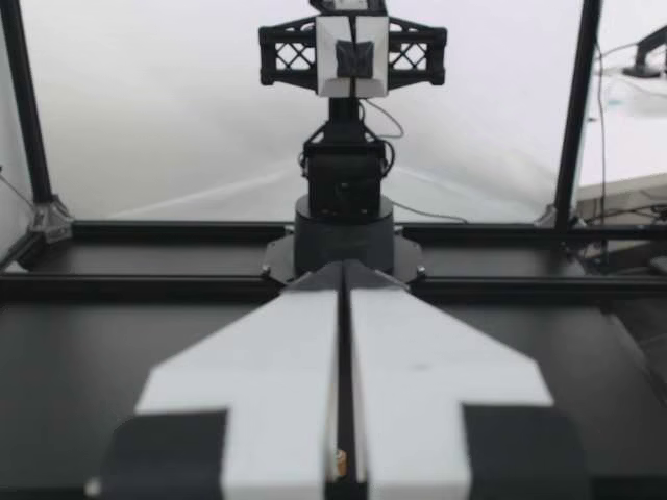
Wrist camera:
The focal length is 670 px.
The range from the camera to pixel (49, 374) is 64.6 centimeters.
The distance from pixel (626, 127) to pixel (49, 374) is 117.3 centimeters.
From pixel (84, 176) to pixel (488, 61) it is 58.2 centimeters.
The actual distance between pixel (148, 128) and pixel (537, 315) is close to 57.3 centimeters.
